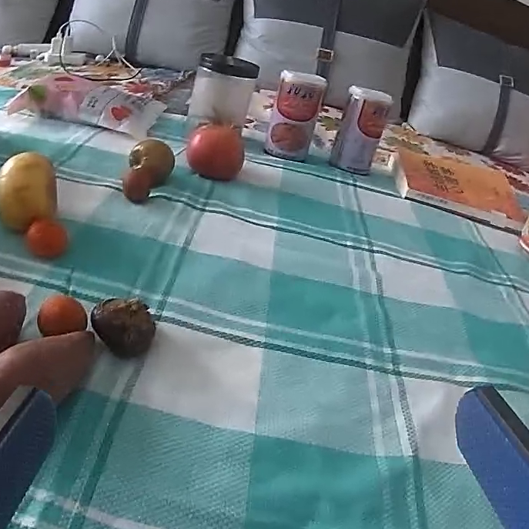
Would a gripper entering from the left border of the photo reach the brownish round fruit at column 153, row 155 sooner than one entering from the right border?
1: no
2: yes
2
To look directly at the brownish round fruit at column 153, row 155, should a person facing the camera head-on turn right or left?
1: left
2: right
2
